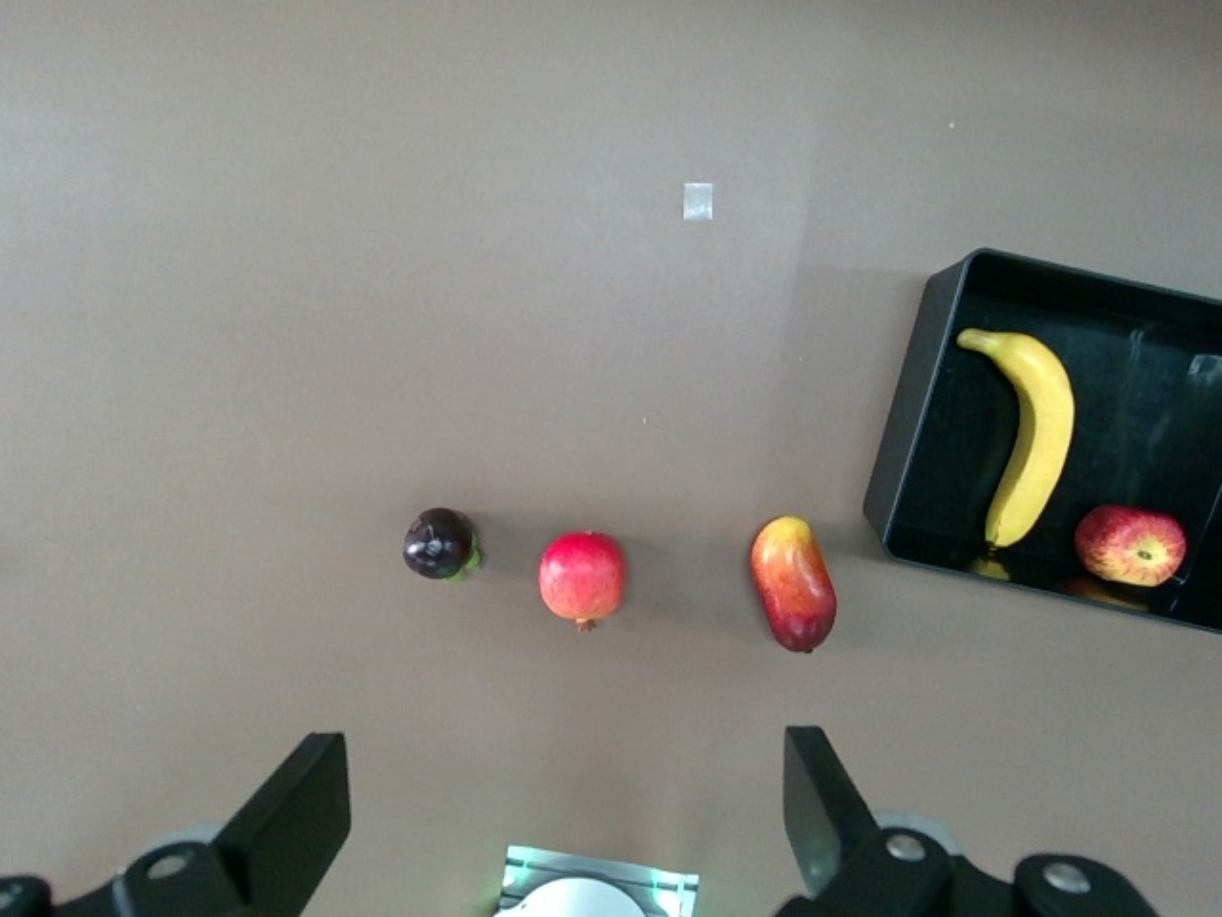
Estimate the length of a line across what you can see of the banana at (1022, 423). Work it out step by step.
Physical size ≈ 15.7 cm
Edges: (1010, 332), (1036, 518)
Size in the image = √((1036 - 1010)² + (518 - 332)²) = 188 px
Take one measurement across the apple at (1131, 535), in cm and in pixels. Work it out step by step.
Physical size ≈ 6.1 cm
Edges: (1124, 583), (1135, 509)
Size in the image = √((1135 - 1124)² + (583 - 509)²) = 75 px
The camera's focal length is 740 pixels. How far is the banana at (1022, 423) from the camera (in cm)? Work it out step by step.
Depth = focal length × physical size / size in the image = 740 × 15.7 / 188 = 61.8 cm
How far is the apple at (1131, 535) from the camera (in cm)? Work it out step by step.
Depth = focal length × physical size / size in the image = 740 × 6.1 / 75 = 60.2 cm
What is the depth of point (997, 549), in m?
0.663
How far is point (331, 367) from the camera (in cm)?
66.8
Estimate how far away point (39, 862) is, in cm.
78.1
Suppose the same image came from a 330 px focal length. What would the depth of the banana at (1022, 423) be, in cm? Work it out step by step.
Depth = focal length × physical size / size in the image = 330 × 15.7 / 188 = 27.6 cm
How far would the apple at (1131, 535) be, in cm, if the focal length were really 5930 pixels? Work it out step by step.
Depth = focal length × physical size / size in the image = 5930 × 6.1 / 75 = 482.3 cm
